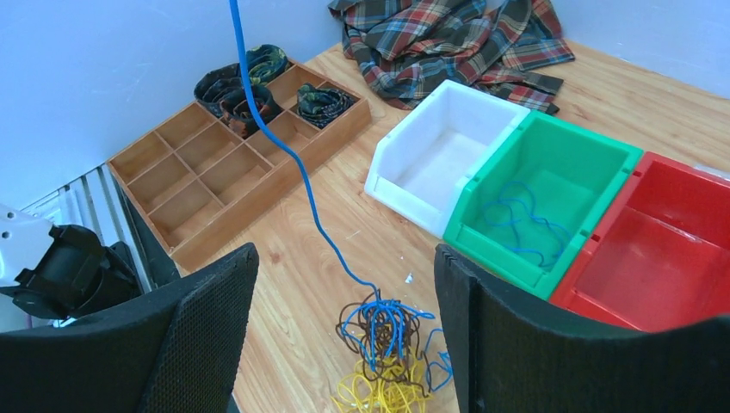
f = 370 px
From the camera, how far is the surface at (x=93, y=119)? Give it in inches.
23.9 in
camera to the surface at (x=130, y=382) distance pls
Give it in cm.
6.6 cm
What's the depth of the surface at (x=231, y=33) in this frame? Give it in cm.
65.1 cm
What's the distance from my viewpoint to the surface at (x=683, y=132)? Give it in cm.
46.5 cm
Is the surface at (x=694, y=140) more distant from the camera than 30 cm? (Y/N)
Y
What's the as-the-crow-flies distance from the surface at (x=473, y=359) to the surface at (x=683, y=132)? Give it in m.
0.544 m
